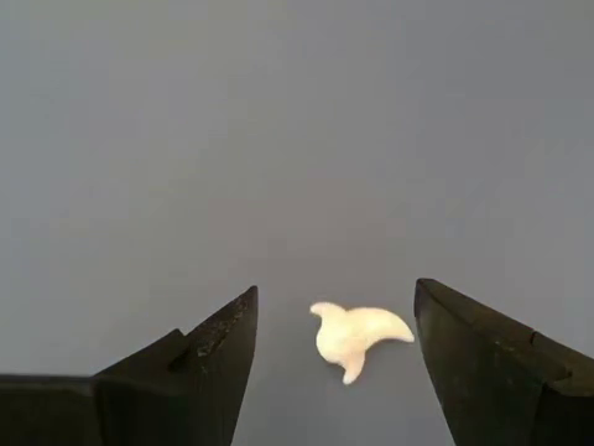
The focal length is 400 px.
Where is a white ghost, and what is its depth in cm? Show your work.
Pixel: (358, 337)
Edges: (318, 352), (384, 308)
Size in pixels = √((384 - 318)² + (352 - 308)²) = 79 px
Physical size ≈ 2.6 cm
Distance from the camera = focal length · physical size / size in pixels = 400 · 2.6 / 79 = 13.2 cm
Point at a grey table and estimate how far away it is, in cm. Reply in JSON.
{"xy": [287, 136], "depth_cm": 16.8}
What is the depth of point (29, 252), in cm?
14.8
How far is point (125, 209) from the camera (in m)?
0.15
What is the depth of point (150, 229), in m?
0.15
